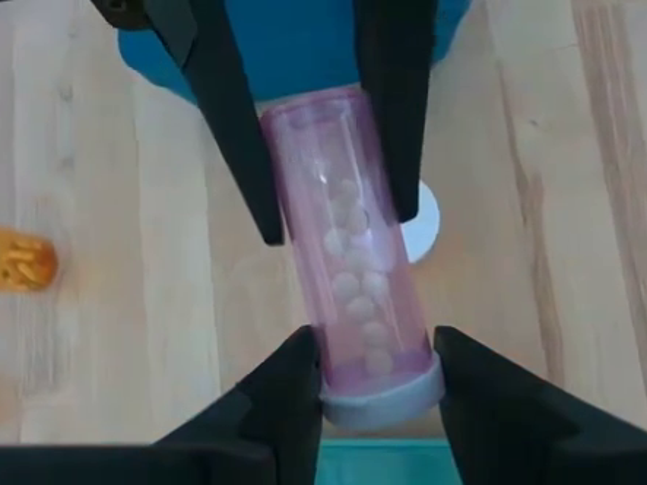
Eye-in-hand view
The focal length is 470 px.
Input: To get to the pink bottle, does the round white cap at [424, 233] need to travel up or down in the frame?
Output: Down
Input: How must the pink bottle at [381, 365] translate in the camera frame (left/right, up/down, forward/back) to arrive where the teal bin at [387, 482] is?
Output: Right: 1.9 cm, down: 10.0 cm and forward: 16.9 cm
Input: Hey, can you tell me whether the pink bottle is closer to the camera or farther from it than the round white cap at [424, 233]?
Output: Closer
Input: Based on this photo, does the end effector appear left of the round white cap at [424, 233]? Yes or no?
Output: Yes
